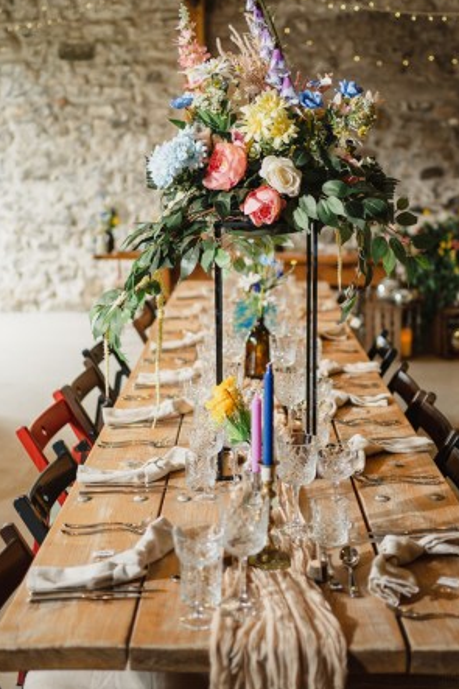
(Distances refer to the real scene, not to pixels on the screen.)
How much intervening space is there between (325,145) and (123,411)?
1224 millimetres

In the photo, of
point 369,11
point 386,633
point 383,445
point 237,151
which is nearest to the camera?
point 386,633

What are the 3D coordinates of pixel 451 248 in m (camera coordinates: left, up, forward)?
(-1.72, 0.74, 6.77)

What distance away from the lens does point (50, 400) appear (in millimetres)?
5882

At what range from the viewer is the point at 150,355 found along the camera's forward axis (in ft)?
13.0

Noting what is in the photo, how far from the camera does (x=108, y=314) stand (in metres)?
2.20

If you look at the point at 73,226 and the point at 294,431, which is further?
the point at 73,226

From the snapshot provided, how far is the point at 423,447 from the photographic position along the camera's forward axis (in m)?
2.65

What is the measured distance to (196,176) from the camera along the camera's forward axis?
2214mm

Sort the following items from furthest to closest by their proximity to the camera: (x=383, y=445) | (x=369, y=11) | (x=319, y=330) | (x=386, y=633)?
(x=369, y=11), (x=319, y=330), (x=383, y=445), (x=386, y=633)

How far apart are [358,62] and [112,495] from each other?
23.3 ft

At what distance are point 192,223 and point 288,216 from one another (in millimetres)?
246

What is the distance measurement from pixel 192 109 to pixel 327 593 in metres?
1.26

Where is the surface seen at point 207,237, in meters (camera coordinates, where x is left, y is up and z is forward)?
(0.06, 0.27, 2.25)

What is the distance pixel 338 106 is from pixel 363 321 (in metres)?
4.90

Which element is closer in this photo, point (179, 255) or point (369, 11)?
point (179, 255)

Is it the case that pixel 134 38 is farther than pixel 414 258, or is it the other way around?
pixel 134 38

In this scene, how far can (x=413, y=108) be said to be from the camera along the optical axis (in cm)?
852

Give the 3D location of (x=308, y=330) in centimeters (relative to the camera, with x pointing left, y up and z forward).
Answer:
(-20, 4, 228)

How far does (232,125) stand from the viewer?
2252mm

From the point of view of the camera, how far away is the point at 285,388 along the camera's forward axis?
291 cm

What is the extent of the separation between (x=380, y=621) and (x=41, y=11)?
8.17 m

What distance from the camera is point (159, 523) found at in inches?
79.2
